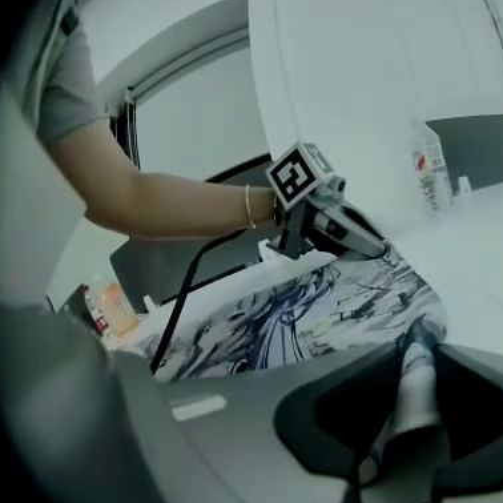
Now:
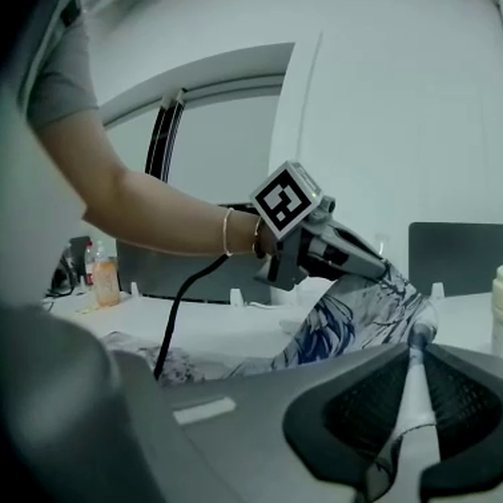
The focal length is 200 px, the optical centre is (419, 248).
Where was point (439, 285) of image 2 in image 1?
[465, 178]
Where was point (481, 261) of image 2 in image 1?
[494, 151]
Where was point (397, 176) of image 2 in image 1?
[393, 87]
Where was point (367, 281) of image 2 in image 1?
moved
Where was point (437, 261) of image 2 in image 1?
[457, 155]
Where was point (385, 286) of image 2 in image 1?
moved
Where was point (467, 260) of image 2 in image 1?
[483, 151]
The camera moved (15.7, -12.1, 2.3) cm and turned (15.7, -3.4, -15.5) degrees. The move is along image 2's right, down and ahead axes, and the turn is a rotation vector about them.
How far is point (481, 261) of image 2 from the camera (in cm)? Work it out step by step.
Same point in image 1: (494, 151)
Lens distortion: too large to triangulate
Depth ≈ 67.4 cm
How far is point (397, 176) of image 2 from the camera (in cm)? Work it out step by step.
Same point in image 1: (393, 87)
Lens distortion: too large to triangulate
Depth ≈ 69.4 cm
